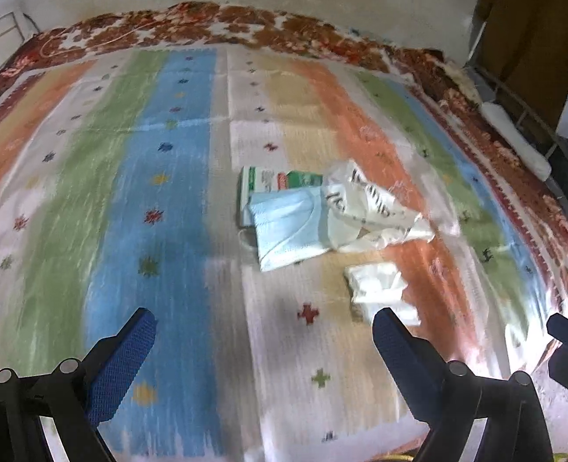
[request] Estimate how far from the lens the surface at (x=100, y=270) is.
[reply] 21.3 cm
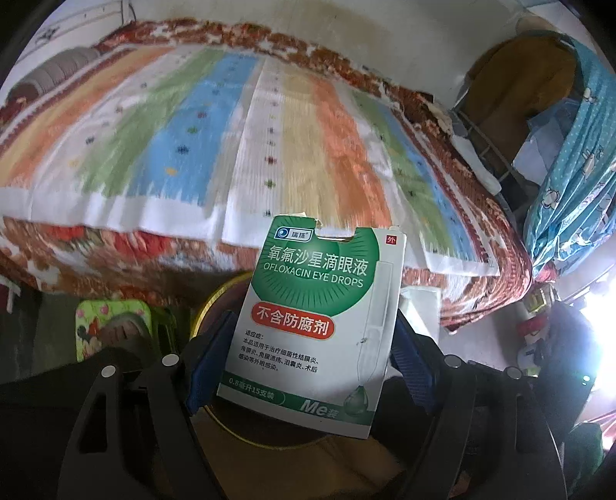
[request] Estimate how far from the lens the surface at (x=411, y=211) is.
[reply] 46.1 cm
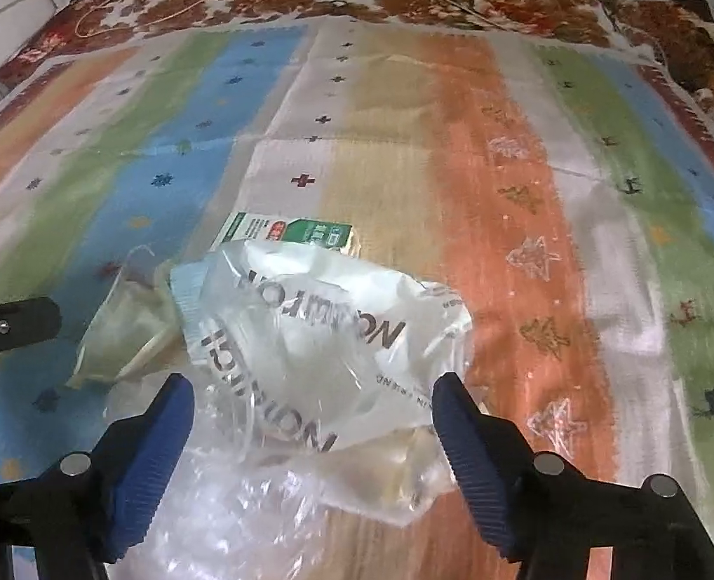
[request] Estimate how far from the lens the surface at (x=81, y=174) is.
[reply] 40.1 cm
